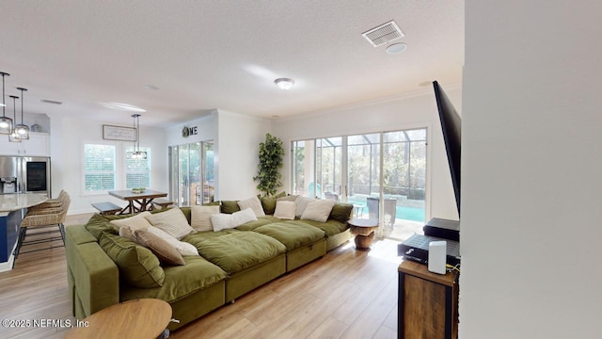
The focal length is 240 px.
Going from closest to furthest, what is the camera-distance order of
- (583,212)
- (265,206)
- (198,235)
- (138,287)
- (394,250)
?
(583,212), (138,287), (198,235), (394,250), (265,206)

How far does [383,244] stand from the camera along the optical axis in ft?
13.5

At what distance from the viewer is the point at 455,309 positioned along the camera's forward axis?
128cm

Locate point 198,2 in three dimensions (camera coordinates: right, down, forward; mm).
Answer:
(-771, -1262, 1799)

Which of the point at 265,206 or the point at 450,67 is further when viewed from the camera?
the point at 265,206

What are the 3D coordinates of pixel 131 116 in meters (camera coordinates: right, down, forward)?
(-4.20, -1.32, 5.89)

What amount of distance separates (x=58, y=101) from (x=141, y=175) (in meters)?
3.30

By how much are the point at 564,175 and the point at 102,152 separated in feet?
28.9

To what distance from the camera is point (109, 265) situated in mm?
1719

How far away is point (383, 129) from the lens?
4320 mm

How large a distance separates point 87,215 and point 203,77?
5.70m

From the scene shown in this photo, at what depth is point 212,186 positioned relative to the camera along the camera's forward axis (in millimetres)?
5812

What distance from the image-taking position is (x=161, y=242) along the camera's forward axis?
2164 millimetres

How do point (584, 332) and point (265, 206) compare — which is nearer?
point (584, 332)

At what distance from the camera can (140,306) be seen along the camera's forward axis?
158cm

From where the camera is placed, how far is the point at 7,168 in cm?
513

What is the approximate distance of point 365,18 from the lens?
1.97 meters

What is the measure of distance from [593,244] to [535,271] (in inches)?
2.5

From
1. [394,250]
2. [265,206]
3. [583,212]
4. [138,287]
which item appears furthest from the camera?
[265,206]

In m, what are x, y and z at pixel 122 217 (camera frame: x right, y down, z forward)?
(-2.15, 0.59, 2.88)

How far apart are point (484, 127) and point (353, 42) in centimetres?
236

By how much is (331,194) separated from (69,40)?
14.7 ft
